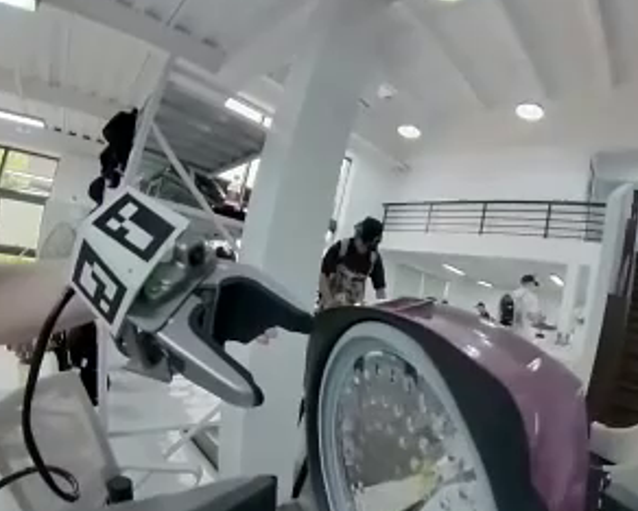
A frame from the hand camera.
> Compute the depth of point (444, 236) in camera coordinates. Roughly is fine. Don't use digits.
twenty-two feet
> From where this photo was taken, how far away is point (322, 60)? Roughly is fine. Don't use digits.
four feet
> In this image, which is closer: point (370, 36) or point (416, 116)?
point (370, 36)
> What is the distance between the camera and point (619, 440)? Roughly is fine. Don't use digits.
two feet
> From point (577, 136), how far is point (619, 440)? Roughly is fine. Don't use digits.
nineteen feet
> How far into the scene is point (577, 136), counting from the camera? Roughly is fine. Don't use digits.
fifteen feet
